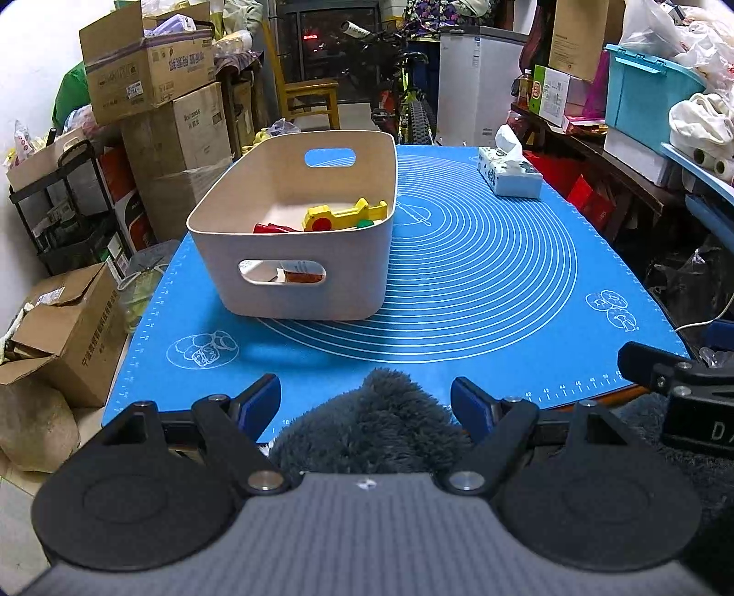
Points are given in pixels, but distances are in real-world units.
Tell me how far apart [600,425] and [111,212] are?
1335 mm

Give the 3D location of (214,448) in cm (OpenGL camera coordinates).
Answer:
(-3.6, -3.4, -6.8)

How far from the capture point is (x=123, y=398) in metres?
0.276

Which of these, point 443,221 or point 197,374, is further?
point 443,221

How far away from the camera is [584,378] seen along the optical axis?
0.947 feet

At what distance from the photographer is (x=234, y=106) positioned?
1321 millimetres

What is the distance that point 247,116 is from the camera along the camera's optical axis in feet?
5.169

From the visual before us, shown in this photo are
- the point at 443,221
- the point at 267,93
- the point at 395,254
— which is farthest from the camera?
the point at 267,93

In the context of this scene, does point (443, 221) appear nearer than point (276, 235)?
No

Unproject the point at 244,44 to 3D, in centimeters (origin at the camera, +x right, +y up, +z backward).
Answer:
(-66.3, 136.0, -135.1)

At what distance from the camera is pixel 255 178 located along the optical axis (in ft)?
1.491

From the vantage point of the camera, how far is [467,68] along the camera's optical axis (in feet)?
4.733

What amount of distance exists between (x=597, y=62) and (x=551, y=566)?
133.6 cm

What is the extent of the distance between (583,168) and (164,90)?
57.23 inches

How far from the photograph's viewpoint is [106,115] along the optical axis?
2.344 feet

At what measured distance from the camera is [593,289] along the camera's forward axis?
382 millimetres

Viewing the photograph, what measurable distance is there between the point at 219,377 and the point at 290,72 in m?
3.164
